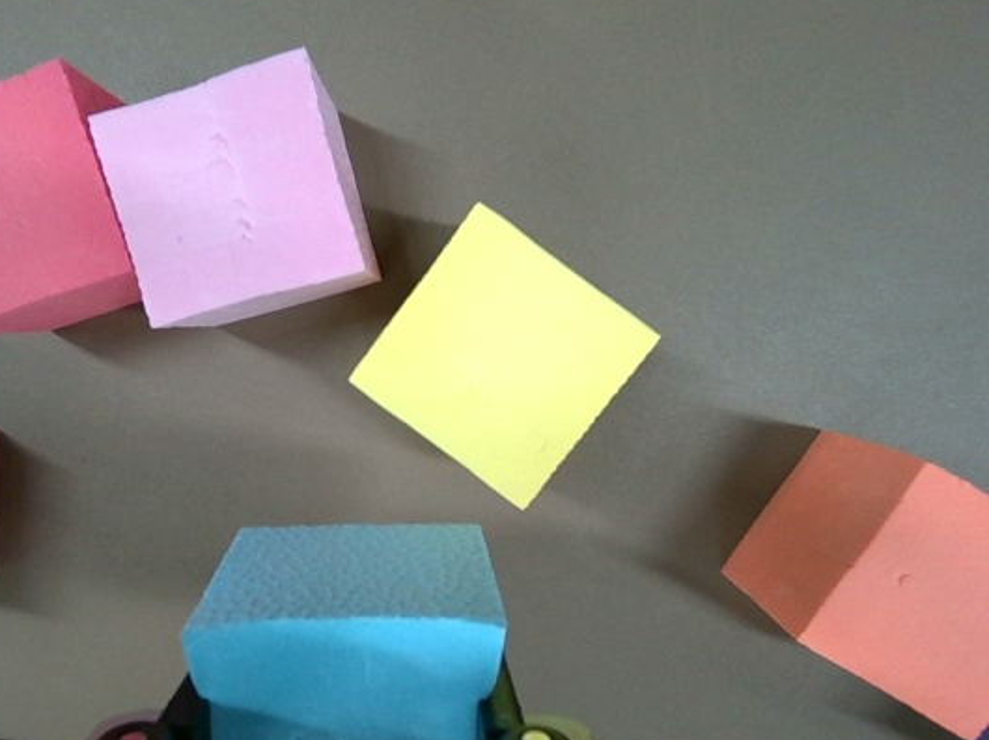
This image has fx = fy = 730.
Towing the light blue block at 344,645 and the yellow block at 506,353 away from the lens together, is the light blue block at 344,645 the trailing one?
yes
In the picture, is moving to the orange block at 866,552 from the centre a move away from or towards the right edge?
towards
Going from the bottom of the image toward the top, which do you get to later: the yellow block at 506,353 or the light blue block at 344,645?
the yellow block
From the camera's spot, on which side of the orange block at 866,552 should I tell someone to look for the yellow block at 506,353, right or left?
left
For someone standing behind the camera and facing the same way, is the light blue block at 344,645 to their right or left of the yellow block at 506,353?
left
